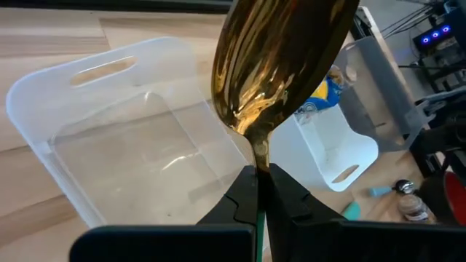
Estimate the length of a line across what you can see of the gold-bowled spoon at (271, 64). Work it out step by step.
Physical size ≈ 4.2 cm
Edges: (219, 36), (315, 88)
Size in the image = √((315 - 219)² + (88 - 36)²) = 109 px
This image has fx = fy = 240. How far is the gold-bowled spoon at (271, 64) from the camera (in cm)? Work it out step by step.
Distance = focal length × physical size / size in the image = 240 × 4.2 / 109 = 9.2 cm
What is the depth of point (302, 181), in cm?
28.3
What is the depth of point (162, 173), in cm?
25.0
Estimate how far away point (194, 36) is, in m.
0.33
